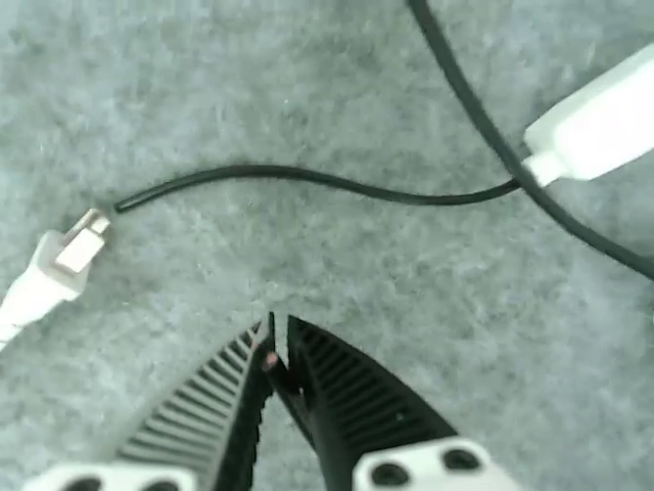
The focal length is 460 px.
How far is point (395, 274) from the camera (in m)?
0.13
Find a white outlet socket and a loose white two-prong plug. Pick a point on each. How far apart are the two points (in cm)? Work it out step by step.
White outlet socket: at (597, 123), depth: about 11.8 cm
Loose white two-prong plug: at (51, 274), depth: about 11.8 cm
Difference across the image: about 14.3 cm
Depth difference = 11.8 - 11.8 = 0.0 cm
Straight-line distance = sqrt(difference across the image^2 + depth difference^2) = sqrt(14.3^2 + 0.0^2) = 14.3 cm
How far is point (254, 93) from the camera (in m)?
0.11
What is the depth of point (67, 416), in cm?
13.4
